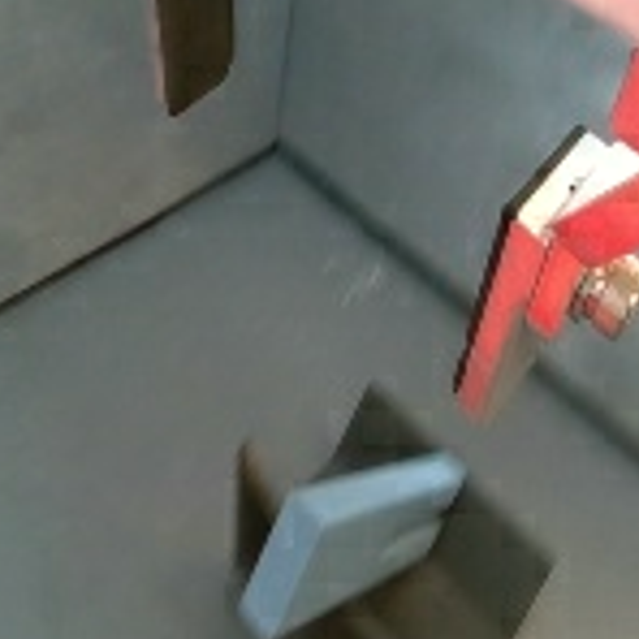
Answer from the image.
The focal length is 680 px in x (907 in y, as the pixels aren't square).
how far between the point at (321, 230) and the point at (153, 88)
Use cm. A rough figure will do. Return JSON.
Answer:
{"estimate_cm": 15}
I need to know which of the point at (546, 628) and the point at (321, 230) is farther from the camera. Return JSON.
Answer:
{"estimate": "point at (321, 230)"}
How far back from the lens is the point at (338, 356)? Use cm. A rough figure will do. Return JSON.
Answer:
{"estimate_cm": 45}
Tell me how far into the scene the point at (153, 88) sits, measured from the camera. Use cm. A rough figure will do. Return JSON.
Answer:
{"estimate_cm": 50}
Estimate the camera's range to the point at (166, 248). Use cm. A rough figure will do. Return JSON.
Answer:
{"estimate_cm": 49}
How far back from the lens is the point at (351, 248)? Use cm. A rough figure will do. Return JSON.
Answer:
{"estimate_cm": 51}
